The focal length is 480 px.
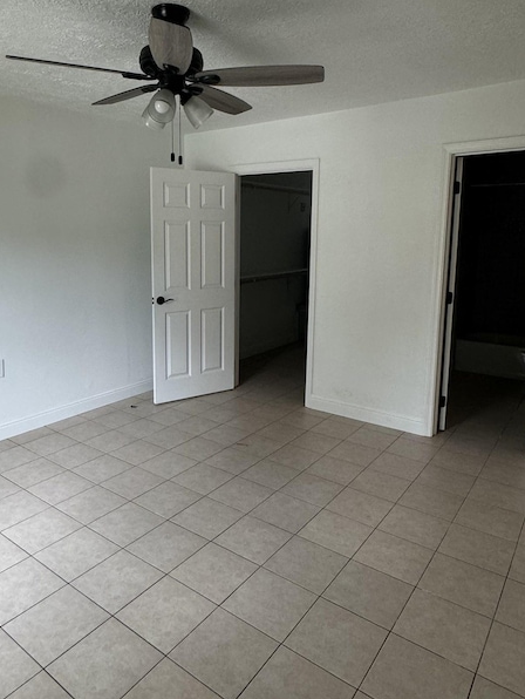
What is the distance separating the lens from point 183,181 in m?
4.02

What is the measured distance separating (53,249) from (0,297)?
0.56 m

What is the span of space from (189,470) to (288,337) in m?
3.71

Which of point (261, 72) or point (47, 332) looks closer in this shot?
point (261, 72)

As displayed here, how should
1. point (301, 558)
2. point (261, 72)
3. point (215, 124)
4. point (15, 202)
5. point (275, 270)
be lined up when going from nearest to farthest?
point (261, 72), point (301, 558), point (15, 202), point (215, 124), point (275, 270)

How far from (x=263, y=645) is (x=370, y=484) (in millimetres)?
1366

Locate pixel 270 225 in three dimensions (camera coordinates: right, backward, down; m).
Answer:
(0.09, -6.08, -1.60)

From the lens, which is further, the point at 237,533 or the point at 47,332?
the point at 47,332

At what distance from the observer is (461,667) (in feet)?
6.09

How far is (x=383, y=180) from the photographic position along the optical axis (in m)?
3.58

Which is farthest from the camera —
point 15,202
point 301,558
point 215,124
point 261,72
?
point 215,124

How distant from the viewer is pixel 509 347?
16.9ft

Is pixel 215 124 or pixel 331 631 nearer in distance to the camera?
pixel 331 631

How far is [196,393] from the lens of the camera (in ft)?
14.8

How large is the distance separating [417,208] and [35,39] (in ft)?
8.72

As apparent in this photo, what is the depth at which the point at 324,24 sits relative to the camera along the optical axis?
6.97ft

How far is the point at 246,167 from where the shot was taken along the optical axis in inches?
165

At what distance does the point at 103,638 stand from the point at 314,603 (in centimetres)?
84

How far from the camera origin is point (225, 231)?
4.39 meters

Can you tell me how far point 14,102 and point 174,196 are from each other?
1367mm

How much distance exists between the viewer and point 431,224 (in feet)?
11.4

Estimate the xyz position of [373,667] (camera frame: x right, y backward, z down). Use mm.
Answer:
(383, -1841, 1107)

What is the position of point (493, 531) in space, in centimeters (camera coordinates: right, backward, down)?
(118, -264, 92)
